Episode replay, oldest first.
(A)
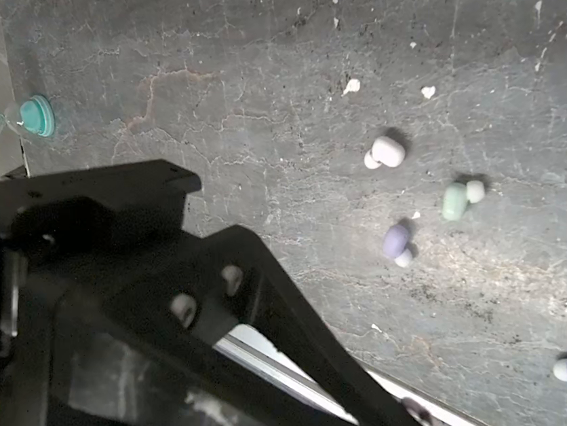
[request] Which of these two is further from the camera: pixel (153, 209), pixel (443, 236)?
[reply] Pixel (443, 236).
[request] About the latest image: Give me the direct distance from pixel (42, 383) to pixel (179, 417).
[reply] 0.029 metres.
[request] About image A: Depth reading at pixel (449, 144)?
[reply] 0.284 metres.
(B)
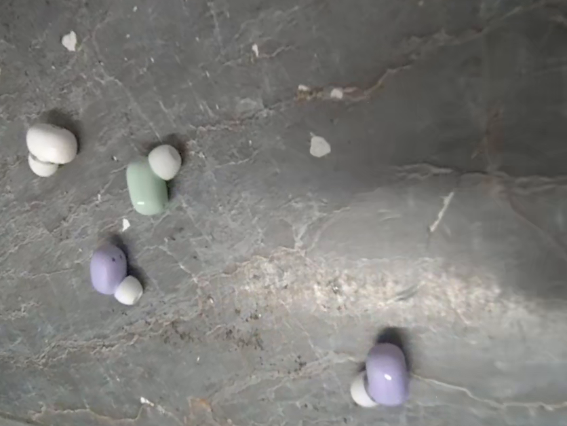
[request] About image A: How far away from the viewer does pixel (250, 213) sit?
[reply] 0.397 metres.
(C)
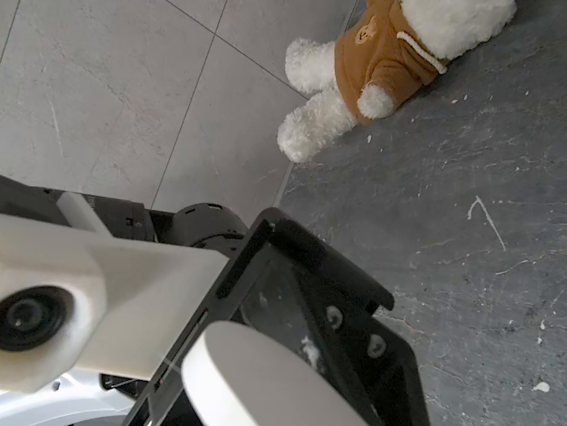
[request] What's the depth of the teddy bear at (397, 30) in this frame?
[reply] 0.555 metres.
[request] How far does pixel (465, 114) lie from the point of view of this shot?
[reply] 0.552 metres.
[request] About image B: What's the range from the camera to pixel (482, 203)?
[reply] 0.143 metres.
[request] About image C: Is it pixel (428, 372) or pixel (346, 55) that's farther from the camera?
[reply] Pixel (346, 55).
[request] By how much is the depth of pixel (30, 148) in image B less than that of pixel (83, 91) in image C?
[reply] 0.467 metres.
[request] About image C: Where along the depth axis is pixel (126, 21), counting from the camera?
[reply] 0.683 metres.
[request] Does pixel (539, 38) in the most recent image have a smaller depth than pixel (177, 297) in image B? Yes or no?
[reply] No.
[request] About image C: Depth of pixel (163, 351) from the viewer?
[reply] 0.154 metres.
